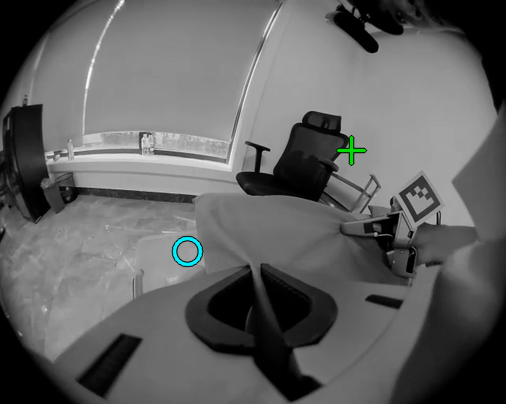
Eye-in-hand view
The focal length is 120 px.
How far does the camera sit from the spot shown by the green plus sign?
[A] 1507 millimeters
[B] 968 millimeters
[B] 968 millimeters
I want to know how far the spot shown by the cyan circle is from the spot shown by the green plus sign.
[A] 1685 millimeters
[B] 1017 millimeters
[A] 1685 millimeters
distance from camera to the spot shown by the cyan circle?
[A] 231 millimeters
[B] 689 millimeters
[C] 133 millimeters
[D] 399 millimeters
[B] 689 millimeters
